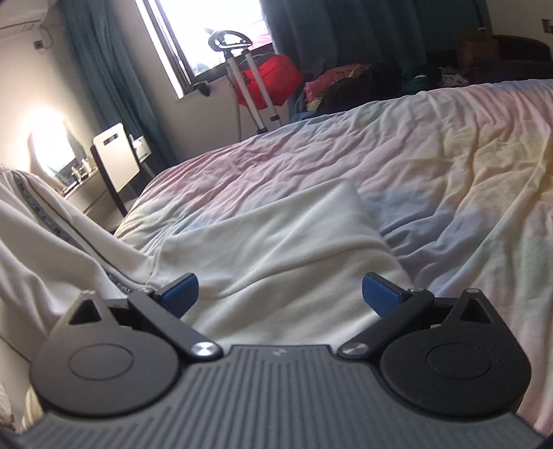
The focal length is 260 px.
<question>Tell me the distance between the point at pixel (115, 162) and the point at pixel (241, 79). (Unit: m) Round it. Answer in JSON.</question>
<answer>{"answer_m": 0.9}</answer>
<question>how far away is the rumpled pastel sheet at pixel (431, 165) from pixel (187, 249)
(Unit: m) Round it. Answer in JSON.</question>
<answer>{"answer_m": 0.4}</answer>
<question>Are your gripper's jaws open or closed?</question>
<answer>Open</answer>
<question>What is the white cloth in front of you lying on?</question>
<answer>The white cloth is lying on a bed with a pastel multicoloured sheet.</answer>
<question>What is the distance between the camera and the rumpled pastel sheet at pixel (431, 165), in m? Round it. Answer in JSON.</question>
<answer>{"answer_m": 0.4}</answer>
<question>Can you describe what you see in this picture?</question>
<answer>Your dark gripper is in front of a bed with a pastel sheet and a white cloth on it, with dark curtains, a window and a red item in the background.</answer>
